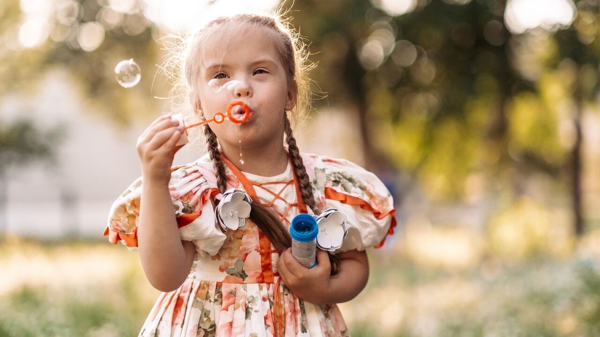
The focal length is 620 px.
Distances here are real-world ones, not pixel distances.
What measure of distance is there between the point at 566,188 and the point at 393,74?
13468mm

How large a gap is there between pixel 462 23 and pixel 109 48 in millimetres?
6600

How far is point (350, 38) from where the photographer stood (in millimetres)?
9172

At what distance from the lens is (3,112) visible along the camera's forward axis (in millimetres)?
14078

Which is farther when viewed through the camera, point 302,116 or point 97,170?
point 97,170

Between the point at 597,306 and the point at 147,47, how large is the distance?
884 cm

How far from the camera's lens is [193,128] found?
6.94 ft

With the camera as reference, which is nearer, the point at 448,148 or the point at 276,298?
the point at 276,298

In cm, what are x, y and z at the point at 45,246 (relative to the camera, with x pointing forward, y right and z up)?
(966, -398, -122)

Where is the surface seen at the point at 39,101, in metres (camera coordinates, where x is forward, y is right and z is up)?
(15.84, -6.68, 1.71)

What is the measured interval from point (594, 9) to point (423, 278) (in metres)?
3.85

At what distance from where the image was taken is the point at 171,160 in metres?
1.55

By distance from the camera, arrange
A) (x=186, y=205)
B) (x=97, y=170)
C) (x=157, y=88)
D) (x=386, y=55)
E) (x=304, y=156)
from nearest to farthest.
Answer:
1. (x=186, y=205)
2. (x=304, y=156)
3. (x=386, y=55)
4. (x=157, y=88)
5. (x=97, y=170)

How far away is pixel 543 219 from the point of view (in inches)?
379

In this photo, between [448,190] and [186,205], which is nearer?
[186,205]

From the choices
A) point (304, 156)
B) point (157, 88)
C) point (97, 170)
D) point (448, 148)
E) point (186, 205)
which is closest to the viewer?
point (186, 205)

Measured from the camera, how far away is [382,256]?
9.86 m

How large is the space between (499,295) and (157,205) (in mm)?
4918

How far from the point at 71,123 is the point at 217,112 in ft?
47.7

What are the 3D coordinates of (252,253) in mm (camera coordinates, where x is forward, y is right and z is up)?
(1777, -136, -245)

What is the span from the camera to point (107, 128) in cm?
1446

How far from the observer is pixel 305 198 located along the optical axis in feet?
6.20

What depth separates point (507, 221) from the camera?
9.65m
